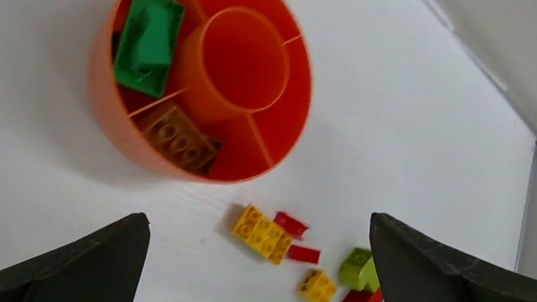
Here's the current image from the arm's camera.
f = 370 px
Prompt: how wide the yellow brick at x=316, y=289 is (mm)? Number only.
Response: 34

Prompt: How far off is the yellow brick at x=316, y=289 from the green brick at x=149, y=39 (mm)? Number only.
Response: 294

